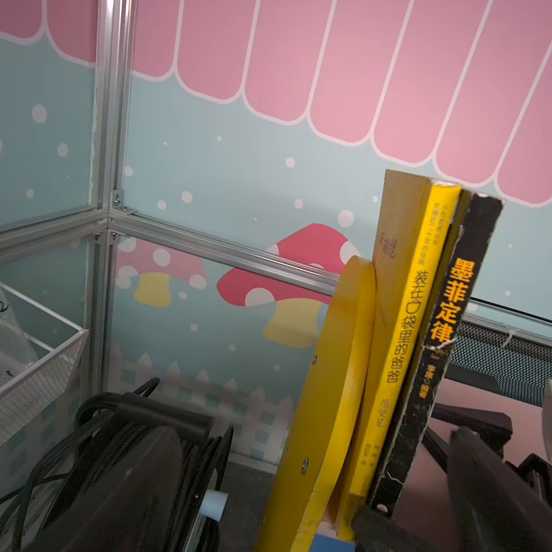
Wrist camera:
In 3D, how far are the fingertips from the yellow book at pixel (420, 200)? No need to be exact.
11 cm
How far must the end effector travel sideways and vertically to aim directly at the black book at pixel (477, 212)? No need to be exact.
7 cm to the right, 5 cm up
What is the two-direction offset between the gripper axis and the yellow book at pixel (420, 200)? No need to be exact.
5 cm to the right, 5 cm up
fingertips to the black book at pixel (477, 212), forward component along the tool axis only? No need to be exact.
7 cm
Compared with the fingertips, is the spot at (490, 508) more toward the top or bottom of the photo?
bottom
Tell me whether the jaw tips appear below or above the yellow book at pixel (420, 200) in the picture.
below
